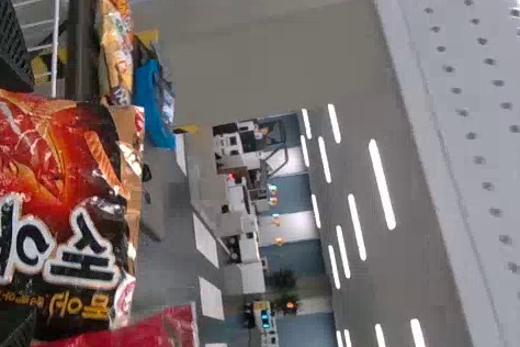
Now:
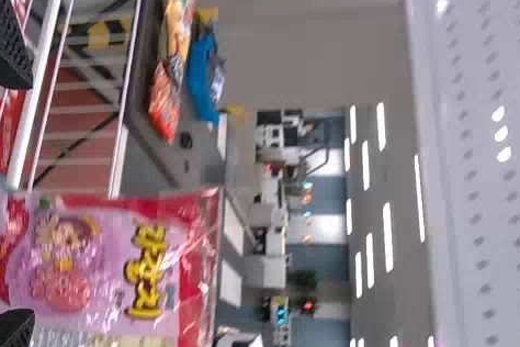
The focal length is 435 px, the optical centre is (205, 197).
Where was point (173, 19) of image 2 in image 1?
[112, 48]
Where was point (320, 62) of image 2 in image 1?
[269, 70]
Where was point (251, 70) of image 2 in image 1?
[200, 87]
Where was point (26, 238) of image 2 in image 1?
out of view
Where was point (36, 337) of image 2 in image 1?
out of view
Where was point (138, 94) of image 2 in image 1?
hidden
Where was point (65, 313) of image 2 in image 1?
out of view
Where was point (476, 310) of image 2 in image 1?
out of view
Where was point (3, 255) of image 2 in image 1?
out of view
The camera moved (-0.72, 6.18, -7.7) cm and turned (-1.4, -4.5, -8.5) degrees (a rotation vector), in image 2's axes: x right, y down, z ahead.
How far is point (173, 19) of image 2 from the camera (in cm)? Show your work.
In image 1: (112, 48)
Lens distortion: small
Without the rotation = (112, 48) rotated by (1.4, 4.5, 8.5) degrees = (170, 28)
Parallax in y = 28 - 19 = 9 px, too small to triangulate
Depth by eye ≈ 130.5 cm
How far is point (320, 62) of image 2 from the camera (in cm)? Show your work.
In image 1: (269, 70)
Lens distortion: small
Without the rotation = (269, 70) rotated by (1.4, 4.5, 8.5) degrees = (324, 70)
Parallax in y = 70 - 62 = 8 px, too small to triangulate
Depth by eye ≈ 203.8 cm
